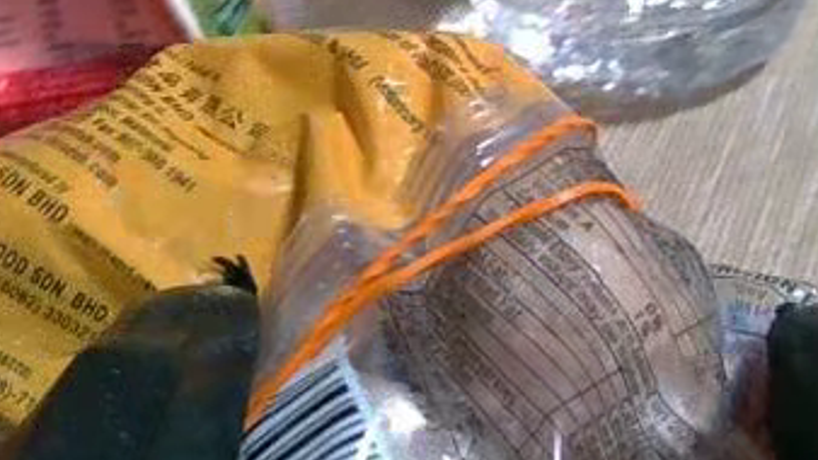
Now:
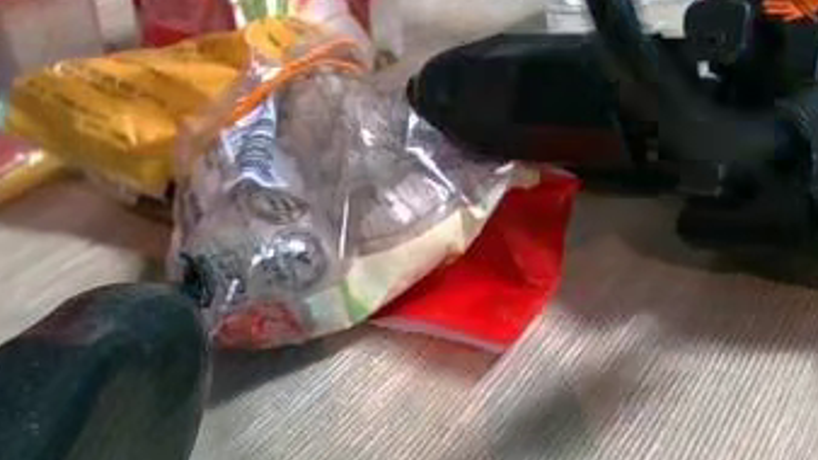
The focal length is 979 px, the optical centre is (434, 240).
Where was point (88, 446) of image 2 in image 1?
on the gripper
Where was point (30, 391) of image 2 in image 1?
on the gripper
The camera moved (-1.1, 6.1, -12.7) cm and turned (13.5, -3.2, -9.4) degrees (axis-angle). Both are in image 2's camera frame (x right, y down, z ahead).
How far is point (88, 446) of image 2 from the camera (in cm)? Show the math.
In image 1: it moves with the camera, so can't triangulate
Depth by eye ≈ 6.9 cm
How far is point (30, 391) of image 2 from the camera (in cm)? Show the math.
In image 1: it moves with the camera, so can't triangulate
Depth by eye ≈ 6.9 cm
